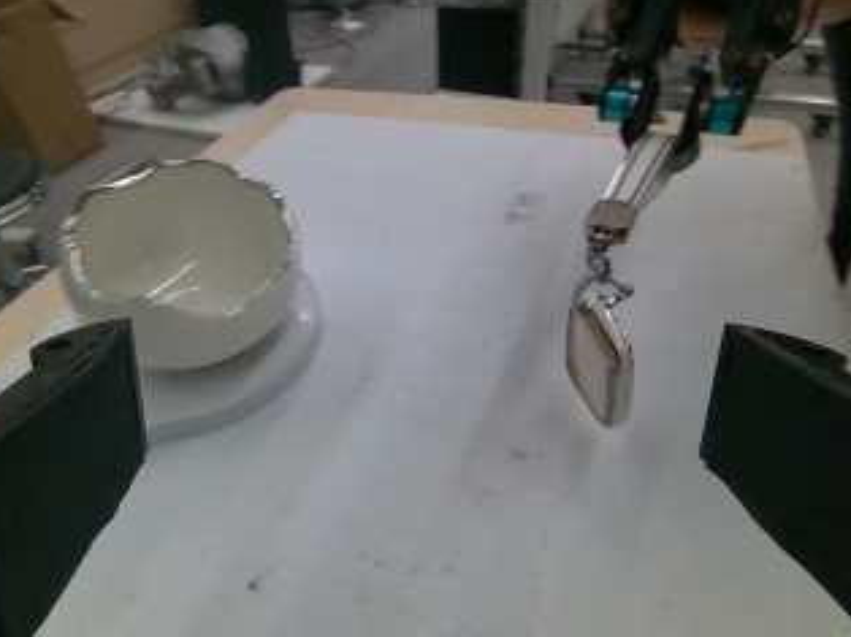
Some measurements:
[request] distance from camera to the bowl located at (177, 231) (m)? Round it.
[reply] 0.38
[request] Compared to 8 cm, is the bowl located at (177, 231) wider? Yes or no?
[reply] yes
